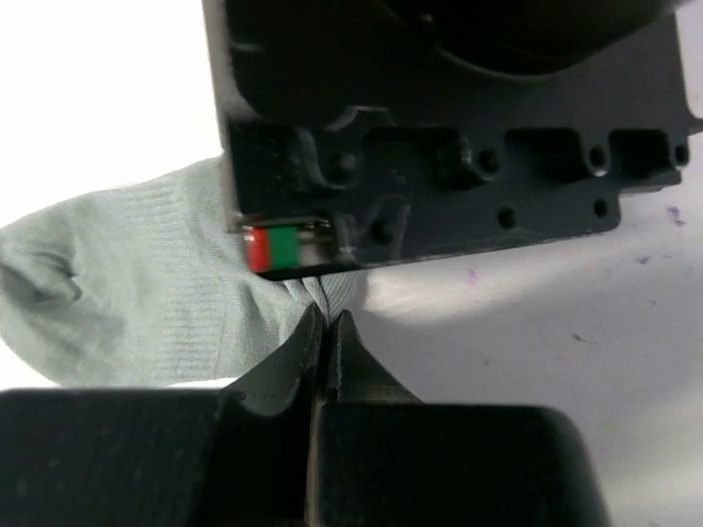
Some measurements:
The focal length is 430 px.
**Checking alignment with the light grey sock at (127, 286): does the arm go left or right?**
left

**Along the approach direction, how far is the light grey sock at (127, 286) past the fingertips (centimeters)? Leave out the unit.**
2.0

